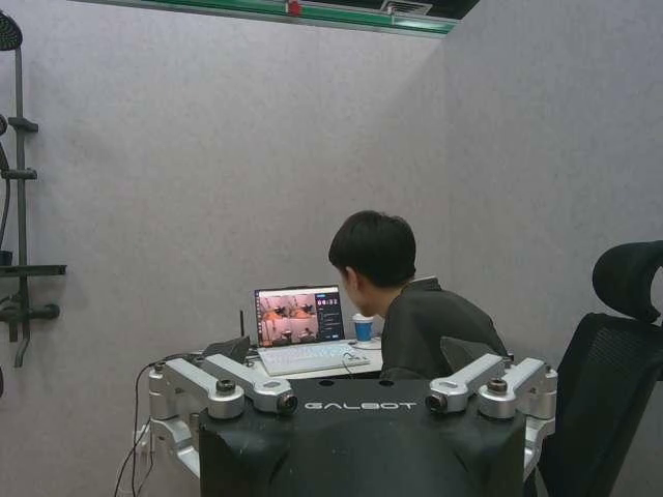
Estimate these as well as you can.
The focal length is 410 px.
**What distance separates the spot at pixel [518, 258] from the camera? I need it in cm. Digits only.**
152.7

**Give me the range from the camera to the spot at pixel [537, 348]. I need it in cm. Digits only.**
144.6

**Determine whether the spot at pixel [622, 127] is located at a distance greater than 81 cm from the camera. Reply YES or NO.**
YES

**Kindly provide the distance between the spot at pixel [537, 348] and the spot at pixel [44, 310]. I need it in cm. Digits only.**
184.6

